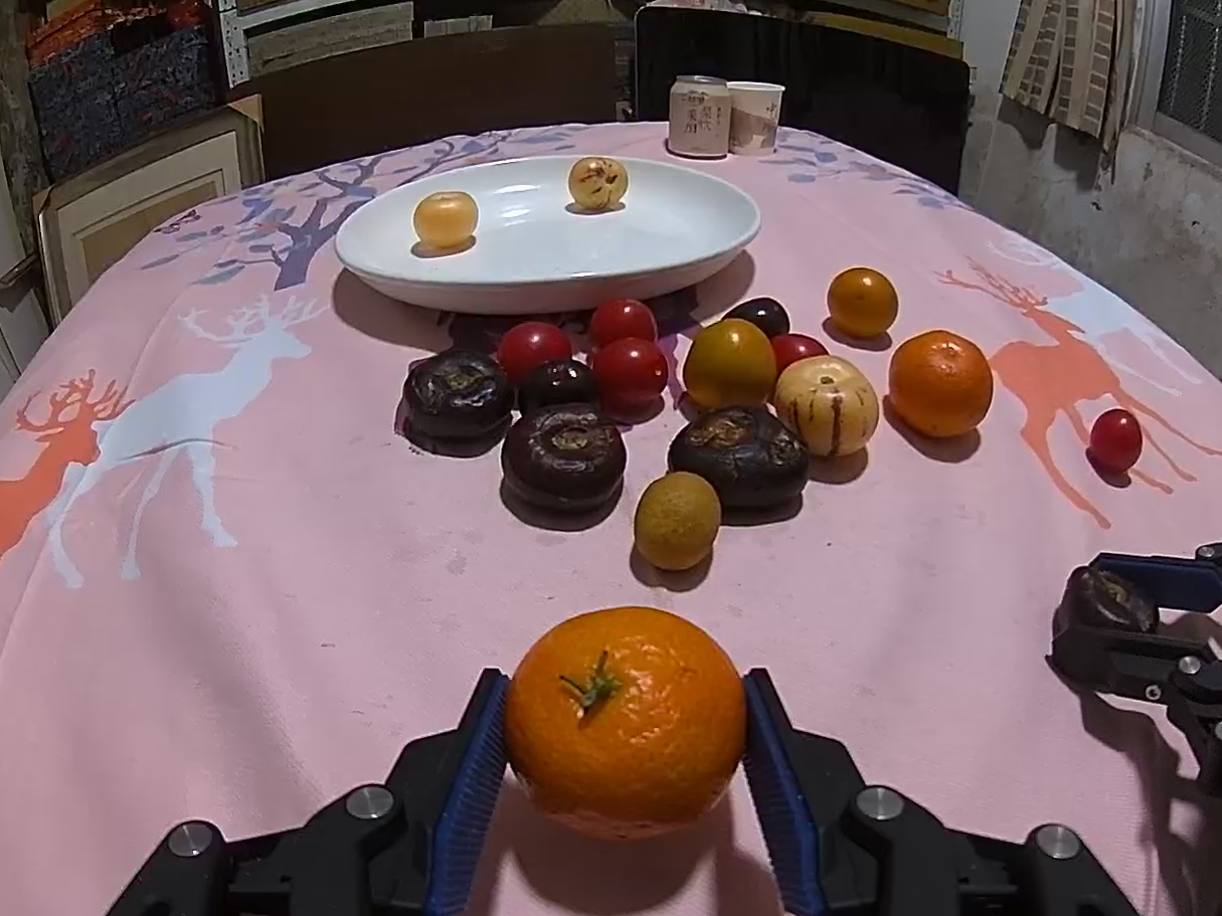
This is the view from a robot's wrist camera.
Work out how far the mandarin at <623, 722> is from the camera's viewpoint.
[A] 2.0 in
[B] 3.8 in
[B]
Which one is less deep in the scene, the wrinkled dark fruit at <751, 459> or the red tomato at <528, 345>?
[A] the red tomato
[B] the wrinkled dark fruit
[B]
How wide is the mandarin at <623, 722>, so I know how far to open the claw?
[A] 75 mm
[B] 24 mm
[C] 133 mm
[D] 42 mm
[D]
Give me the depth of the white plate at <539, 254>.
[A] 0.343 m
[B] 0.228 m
[A]
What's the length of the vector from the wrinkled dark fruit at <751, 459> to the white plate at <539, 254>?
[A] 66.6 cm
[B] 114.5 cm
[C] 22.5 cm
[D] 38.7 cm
[C]
